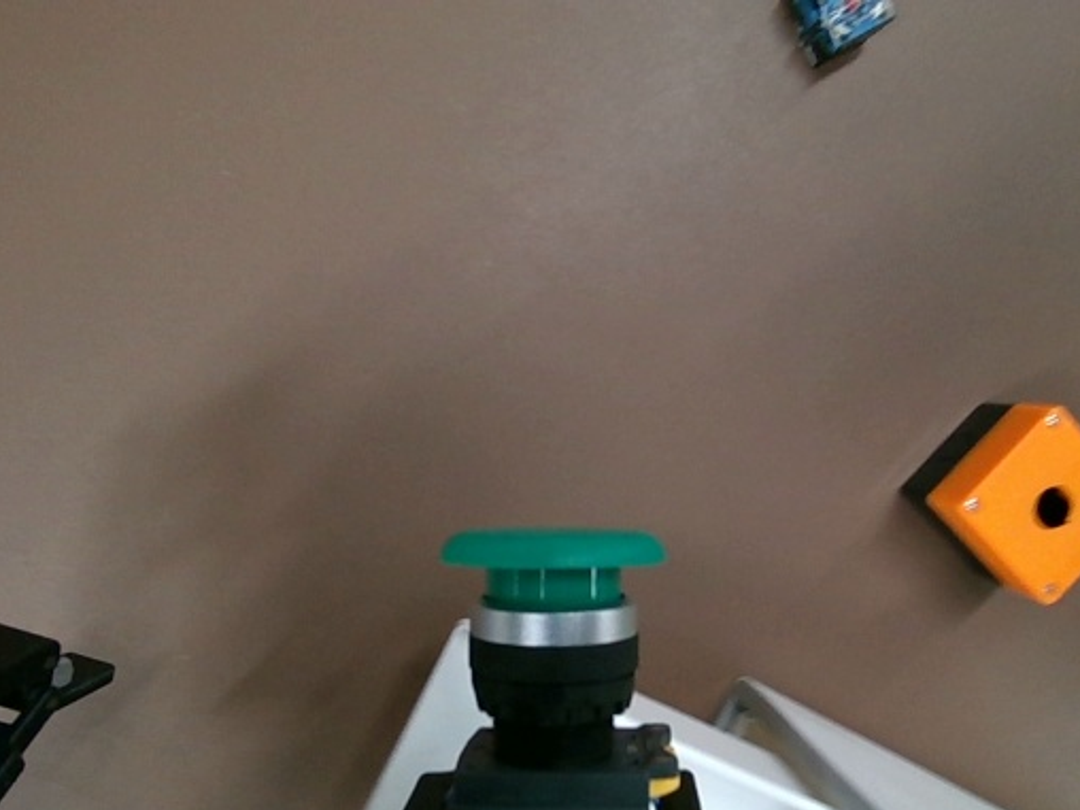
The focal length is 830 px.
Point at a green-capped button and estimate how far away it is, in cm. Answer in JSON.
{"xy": [541, 568], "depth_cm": 12.9}
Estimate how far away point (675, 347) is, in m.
0.433
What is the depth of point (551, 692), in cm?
12.9
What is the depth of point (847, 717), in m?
0.483
